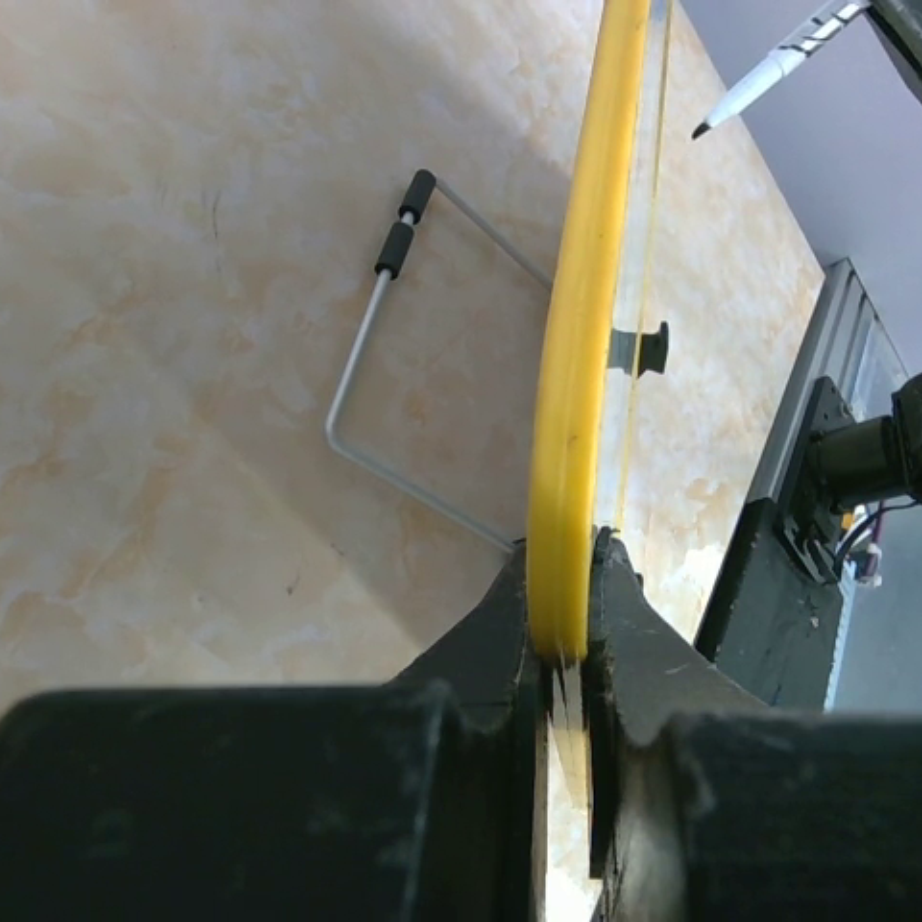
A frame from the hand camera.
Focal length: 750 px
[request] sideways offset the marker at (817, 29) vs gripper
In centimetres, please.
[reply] 8.3 to the right
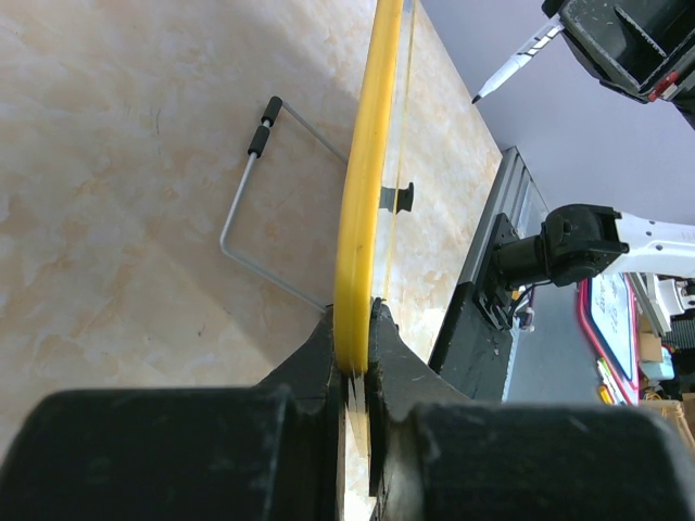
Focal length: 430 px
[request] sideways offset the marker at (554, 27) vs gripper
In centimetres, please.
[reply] 12.2 to the right
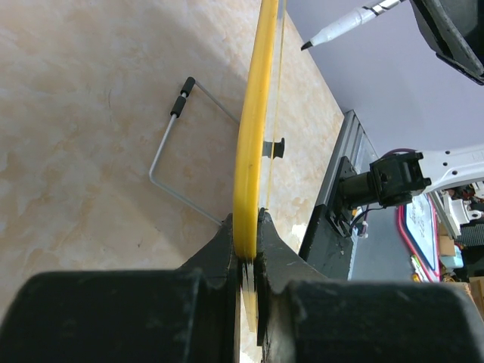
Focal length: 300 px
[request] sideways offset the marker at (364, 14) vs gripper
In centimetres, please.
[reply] 6.4 to the right
